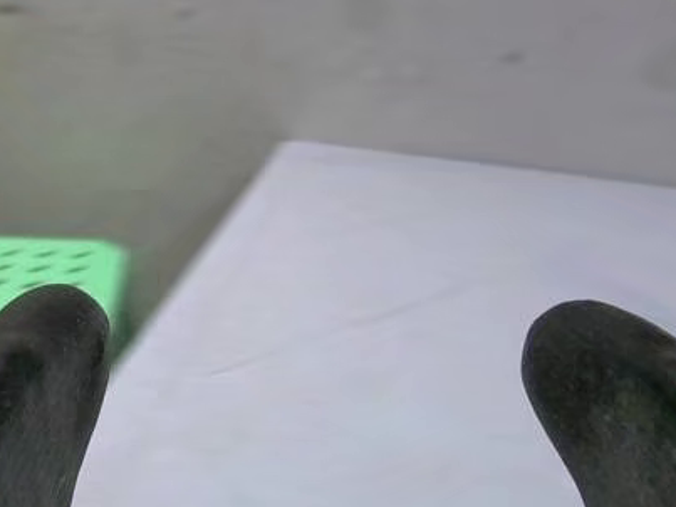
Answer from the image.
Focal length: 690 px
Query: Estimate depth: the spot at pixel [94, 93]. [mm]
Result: 833 mm
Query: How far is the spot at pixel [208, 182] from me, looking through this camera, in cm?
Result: 87.1 cm
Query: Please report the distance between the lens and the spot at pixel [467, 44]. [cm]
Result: 86.0 cm
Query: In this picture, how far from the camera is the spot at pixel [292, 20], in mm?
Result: 826 mm
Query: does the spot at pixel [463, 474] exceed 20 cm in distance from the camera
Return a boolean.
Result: true
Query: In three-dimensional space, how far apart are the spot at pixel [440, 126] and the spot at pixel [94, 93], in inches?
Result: 17.3 in
